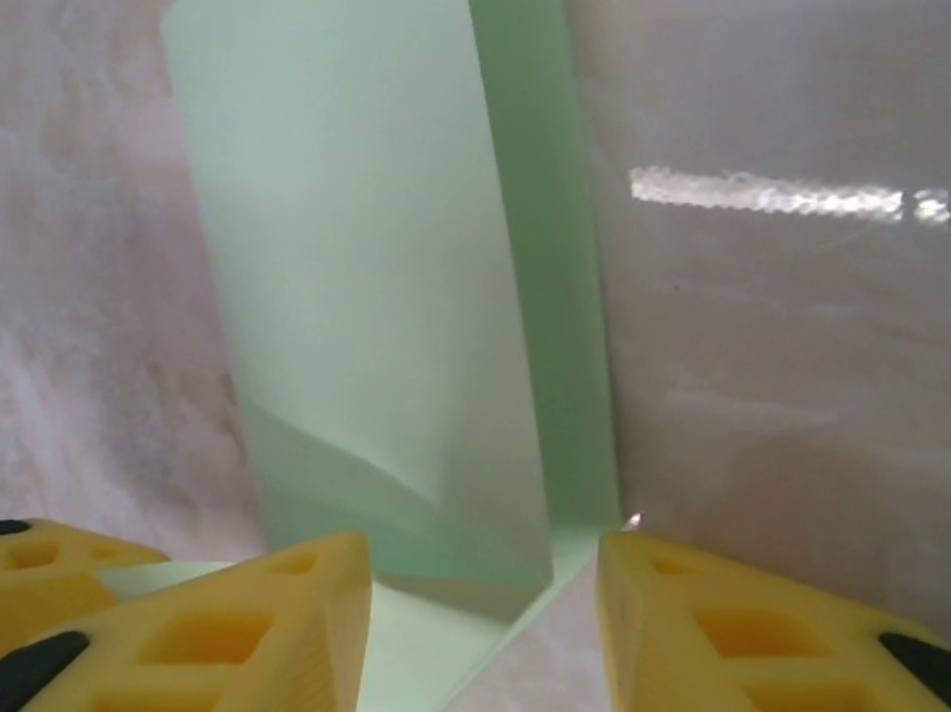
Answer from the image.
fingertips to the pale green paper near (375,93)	2.8 in
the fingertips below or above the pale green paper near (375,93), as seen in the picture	below
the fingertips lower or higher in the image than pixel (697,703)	higher
